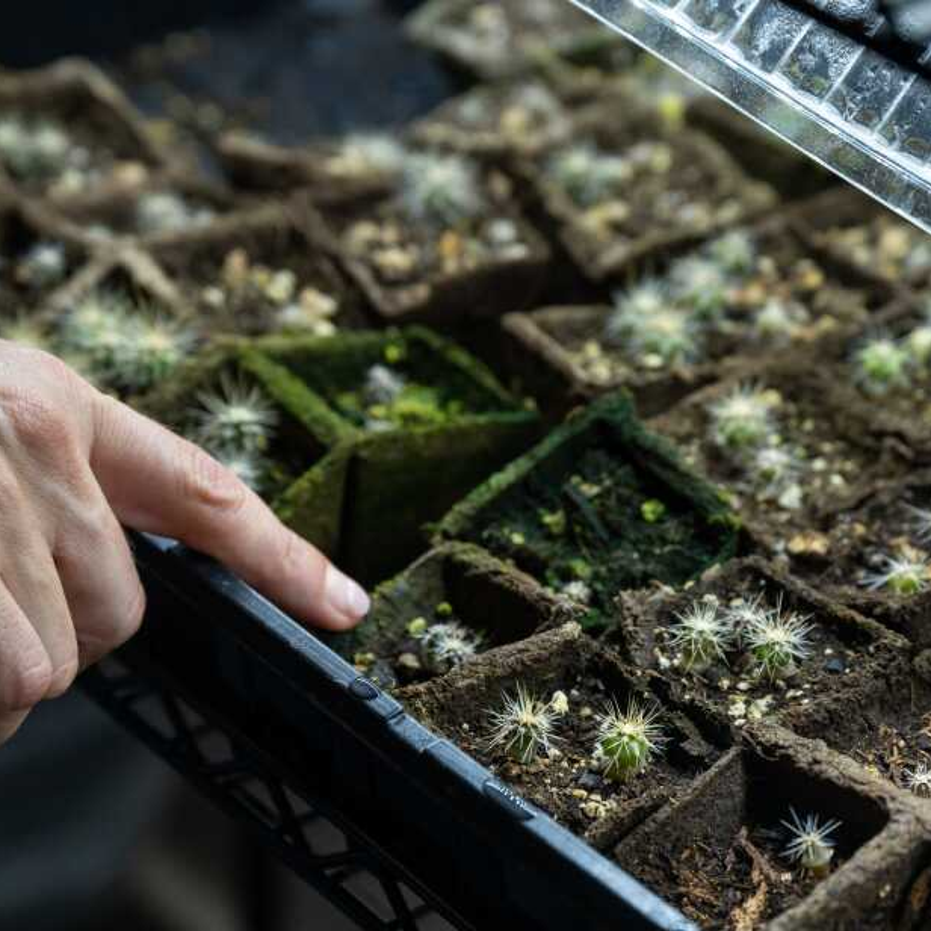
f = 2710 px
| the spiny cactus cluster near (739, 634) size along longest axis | 2.8 centimeters. |
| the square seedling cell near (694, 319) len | 7.8 centimeters. |
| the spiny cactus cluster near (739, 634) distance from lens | 51.1 centimeters. |
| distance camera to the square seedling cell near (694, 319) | 61.8 centimeters. |
